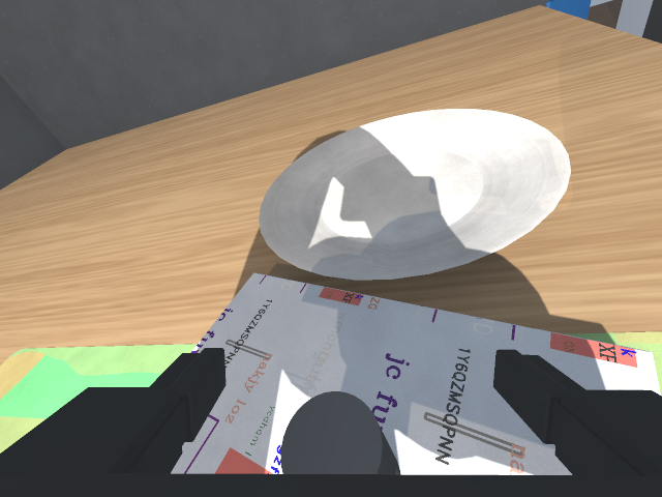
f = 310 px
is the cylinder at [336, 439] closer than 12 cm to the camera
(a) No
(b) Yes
(b) Yes

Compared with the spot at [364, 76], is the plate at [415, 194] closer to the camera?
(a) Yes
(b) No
(a) Yes

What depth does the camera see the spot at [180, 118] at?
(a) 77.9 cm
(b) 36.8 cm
(a) 77.9 cm

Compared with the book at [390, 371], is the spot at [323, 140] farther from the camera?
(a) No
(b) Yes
(b) Yes

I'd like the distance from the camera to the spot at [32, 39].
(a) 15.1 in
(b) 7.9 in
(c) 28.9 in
(c) 28.9 in

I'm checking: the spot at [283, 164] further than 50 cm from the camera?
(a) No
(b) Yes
(a) No

